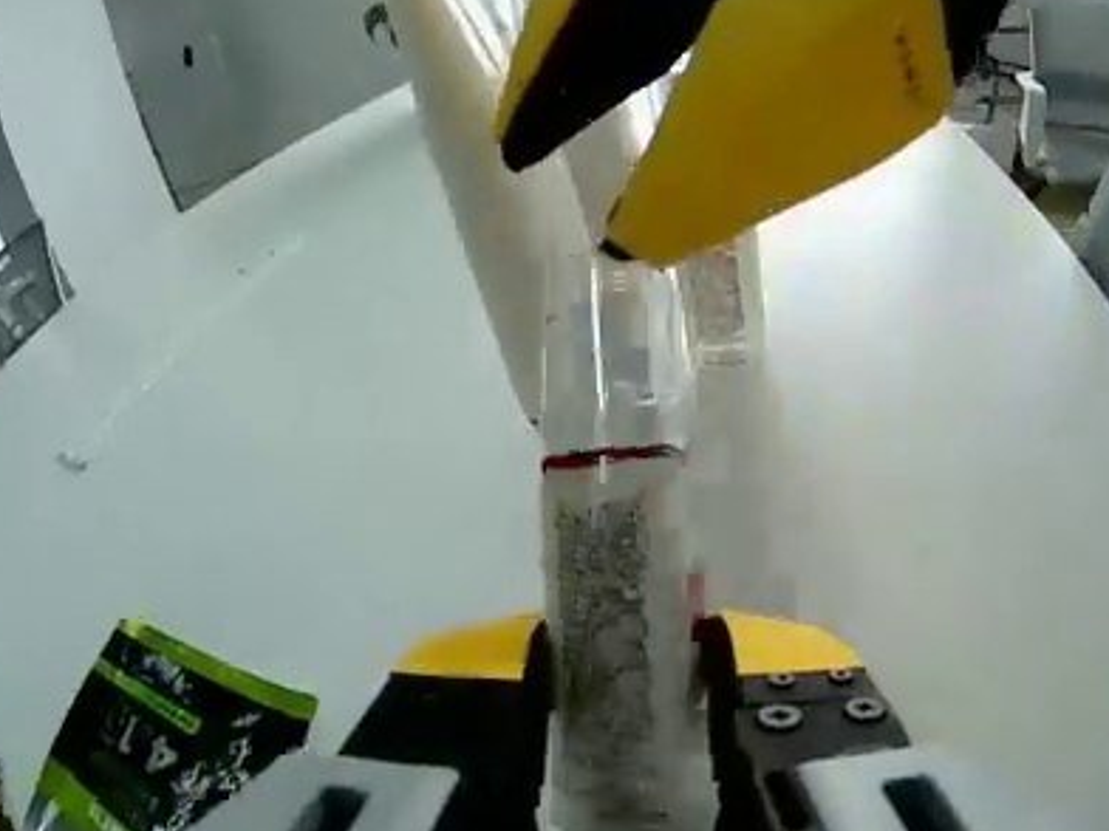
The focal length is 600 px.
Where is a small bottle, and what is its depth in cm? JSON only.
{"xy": [626, 594], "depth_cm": 9.3}
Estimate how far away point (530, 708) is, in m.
0.08
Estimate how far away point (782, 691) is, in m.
0.07
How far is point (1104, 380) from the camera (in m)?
0.17
